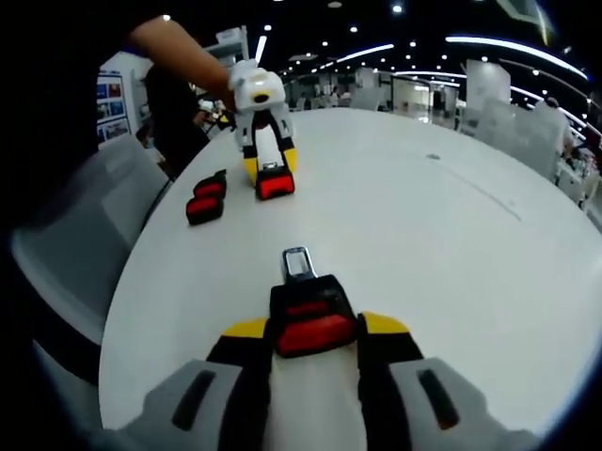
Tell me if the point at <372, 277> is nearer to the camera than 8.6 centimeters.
No

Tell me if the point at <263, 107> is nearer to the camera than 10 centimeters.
No

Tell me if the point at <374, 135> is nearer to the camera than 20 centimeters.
No

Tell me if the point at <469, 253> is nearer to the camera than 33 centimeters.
Yes

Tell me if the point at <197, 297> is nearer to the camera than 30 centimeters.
Yes

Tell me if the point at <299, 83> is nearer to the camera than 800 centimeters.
Yes

